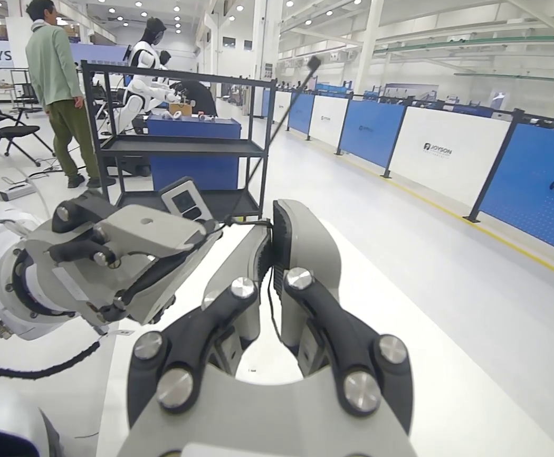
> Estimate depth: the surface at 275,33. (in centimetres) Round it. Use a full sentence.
Relative to the camera, the surface at 275,33 sits at a depth of 452 centimetres.
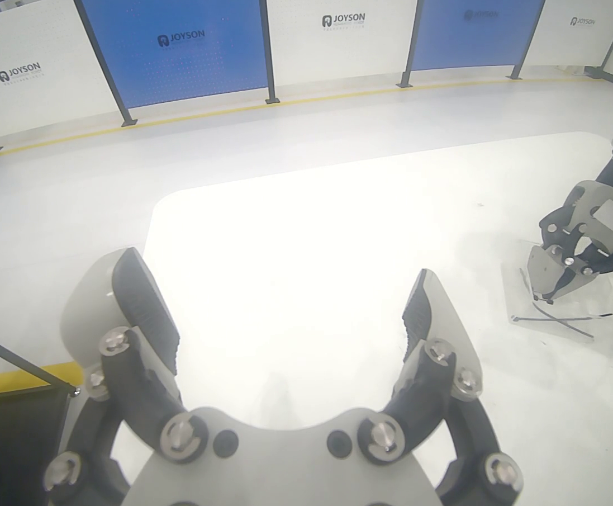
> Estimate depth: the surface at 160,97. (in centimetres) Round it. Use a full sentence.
Relative to the camera, the surface at 160,97 sits at a depth of 255 centimetres.
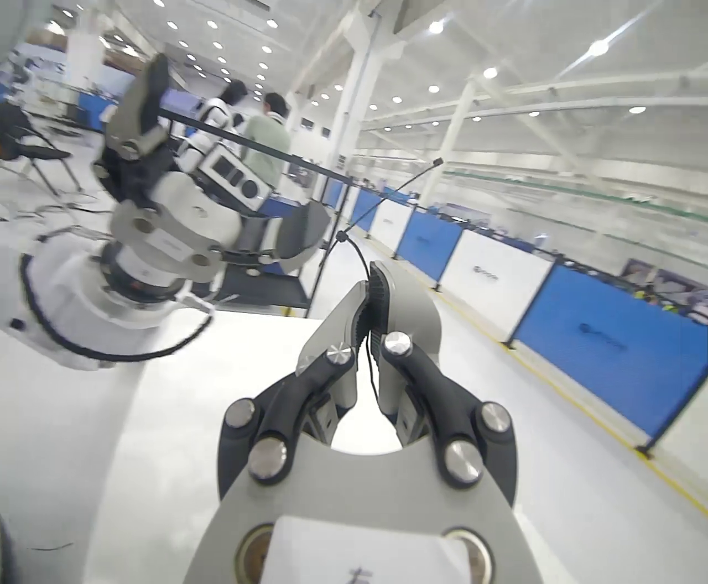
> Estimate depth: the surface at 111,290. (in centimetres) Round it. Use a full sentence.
Relative to the camera, the surface at 111,290 sits at a depth of 18 centimetres.
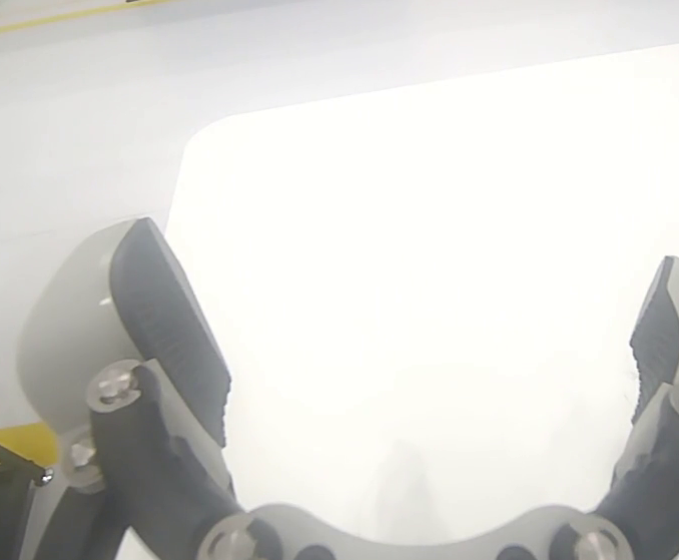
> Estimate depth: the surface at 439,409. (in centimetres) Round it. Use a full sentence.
Relative to the camera, the surface at 439,409 sits at a depth of 28 centimetres.
